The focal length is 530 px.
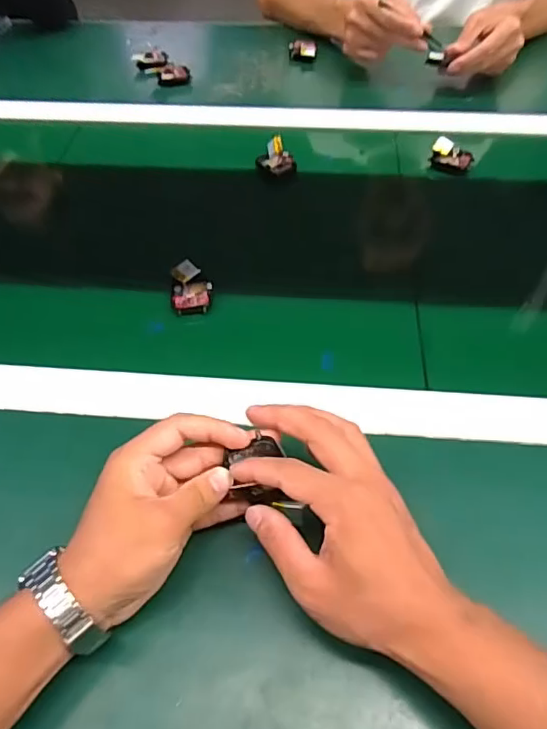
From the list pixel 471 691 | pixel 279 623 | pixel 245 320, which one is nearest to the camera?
pixel 471 691

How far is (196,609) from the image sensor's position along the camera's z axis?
0.329 m

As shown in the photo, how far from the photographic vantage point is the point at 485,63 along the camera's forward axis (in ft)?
2.188

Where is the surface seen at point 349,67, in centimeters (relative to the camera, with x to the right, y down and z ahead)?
(11.4, -44.4, 78.9)

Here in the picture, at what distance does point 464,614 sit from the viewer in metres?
0.272

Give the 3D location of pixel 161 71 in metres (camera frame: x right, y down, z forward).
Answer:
(-0.154, -0.406, 0.728)

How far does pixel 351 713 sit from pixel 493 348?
2.505ft

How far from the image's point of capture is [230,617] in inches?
12.77

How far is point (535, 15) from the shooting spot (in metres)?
0.772

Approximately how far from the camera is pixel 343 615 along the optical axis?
275 mm

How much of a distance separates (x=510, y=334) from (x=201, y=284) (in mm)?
642

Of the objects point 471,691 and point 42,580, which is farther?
point 42,580

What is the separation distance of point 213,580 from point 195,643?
0.118ft

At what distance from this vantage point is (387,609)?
27.0 cm

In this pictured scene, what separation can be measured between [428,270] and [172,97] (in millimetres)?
633

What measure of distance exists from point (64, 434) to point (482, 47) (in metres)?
0.663

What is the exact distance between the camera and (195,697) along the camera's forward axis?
1.008ft

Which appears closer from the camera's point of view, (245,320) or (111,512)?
(111,512)

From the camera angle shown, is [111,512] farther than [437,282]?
No

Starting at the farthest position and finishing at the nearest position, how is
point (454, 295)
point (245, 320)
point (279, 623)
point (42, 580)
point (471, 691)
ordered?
point (454, 295), point (245, 320), point (279, 623), point (42, 580), point (471, 691)

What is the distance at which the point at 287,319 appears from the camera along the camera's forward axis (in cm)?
50.1

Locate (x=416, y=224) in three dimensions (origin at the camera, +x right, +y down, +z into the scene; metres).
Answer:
(0.292, -0.287, 1.088)

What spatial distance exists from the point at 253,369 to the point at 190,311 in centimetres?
8.1
